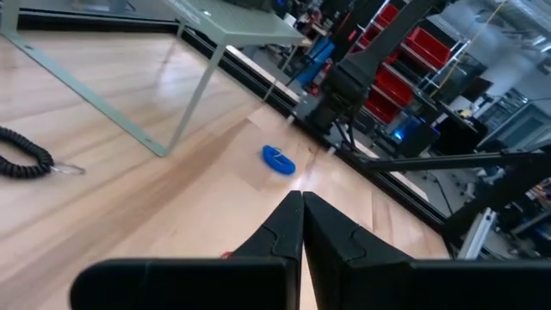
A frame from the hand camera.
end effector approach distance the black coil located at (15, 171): 8.9 centimeters
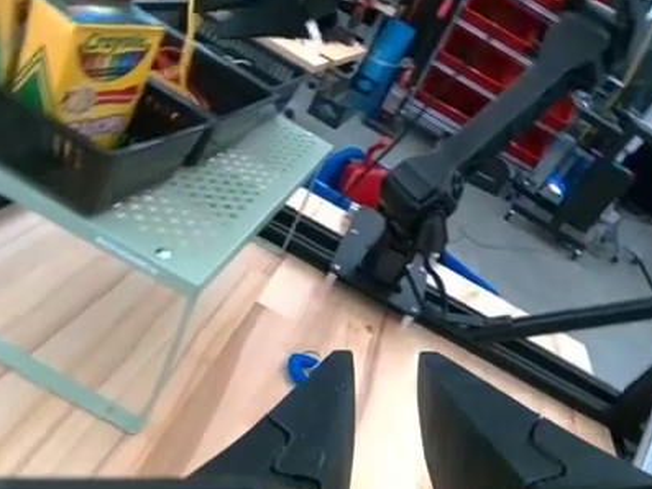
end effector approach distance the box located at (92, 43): 20.3 centimeters
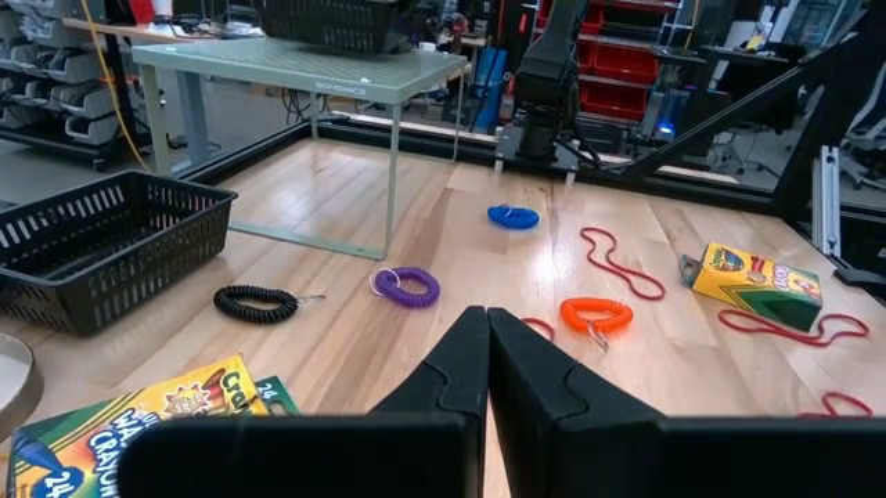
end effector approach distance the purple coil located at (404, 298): 22.9 centimeters
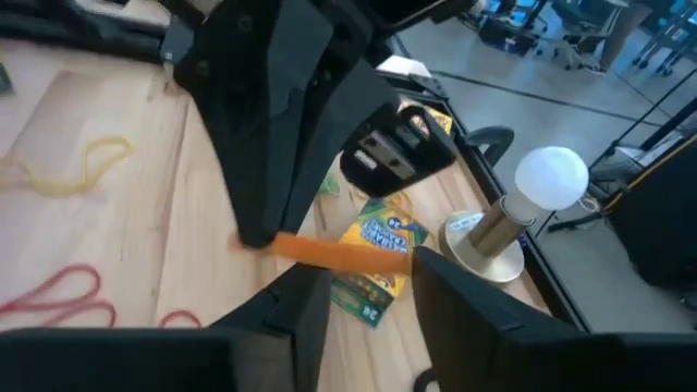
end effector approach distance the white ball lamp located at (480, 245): 24.1 centimeters
